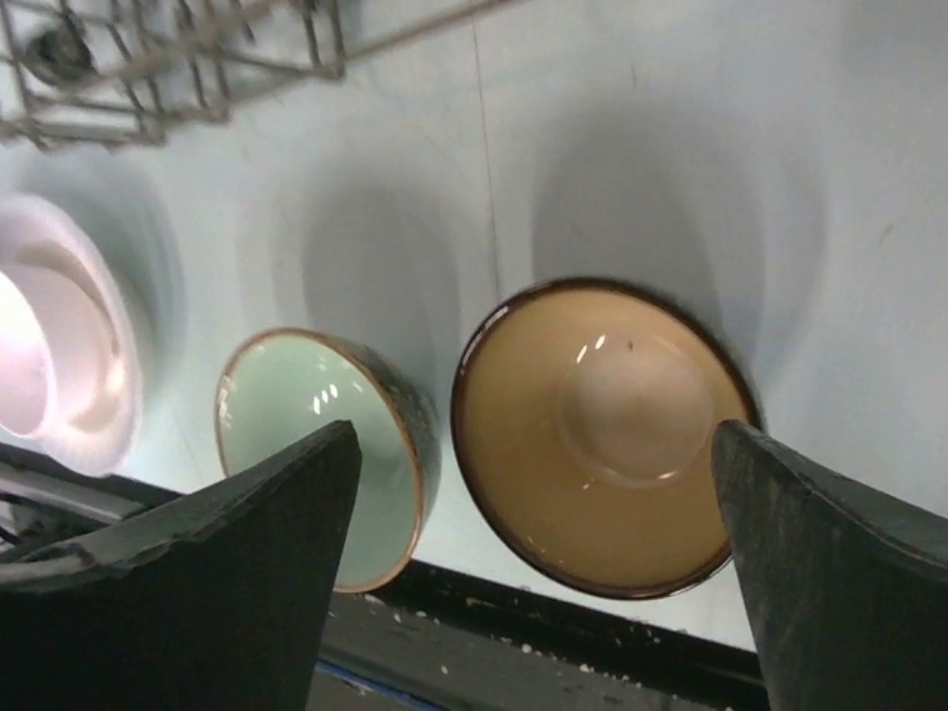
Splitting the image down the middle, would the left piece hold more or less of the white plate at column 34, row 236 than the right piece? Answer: more
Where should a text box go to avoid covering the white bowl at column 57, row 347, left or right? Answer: right
